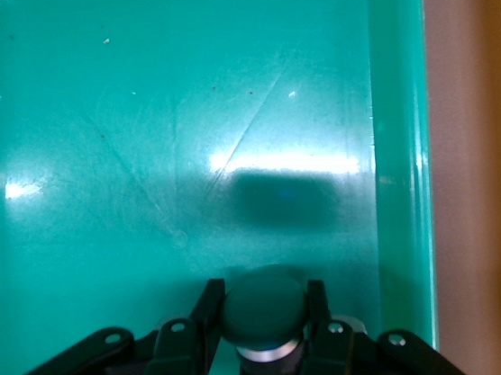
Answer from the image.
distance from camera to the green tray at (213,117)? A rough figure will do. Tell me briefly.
The camera is 186 mm from the green tray at (213,117).

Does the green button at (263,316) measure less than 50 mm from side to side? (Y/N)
Y

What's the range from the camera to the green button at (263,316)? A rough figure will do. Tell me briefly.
Somewhere near 130 mm.

